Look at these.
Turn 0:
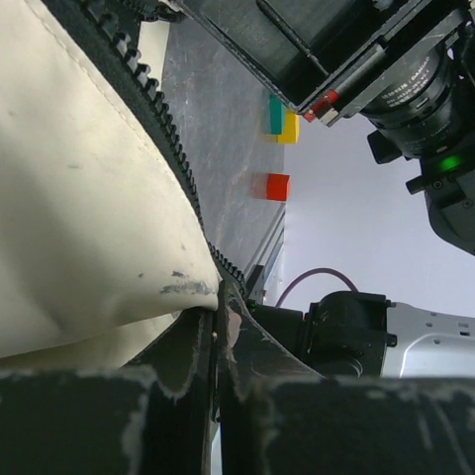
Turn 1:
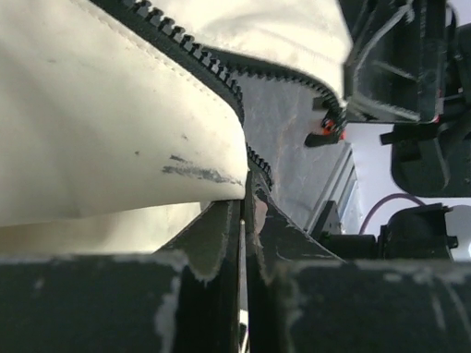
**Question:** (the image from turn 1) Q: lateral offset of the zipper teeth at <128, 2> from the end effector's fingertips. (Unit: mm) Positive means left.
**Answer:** 27

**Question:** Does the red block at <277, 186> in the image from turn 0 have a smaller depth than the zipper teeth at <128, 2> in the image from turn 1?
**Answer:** Nope.

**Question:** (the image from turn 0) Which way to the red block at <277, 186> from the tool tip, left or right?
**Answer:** right

